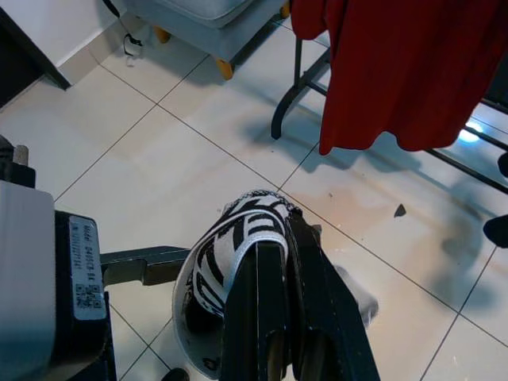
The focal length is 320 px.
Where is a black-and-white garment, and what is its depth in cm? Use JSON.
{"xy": [251, 220], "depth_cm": 9.7}
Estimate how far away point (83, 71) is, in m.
1.148
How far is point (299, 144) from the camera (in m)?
0.968
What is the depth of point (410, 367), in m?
0.696
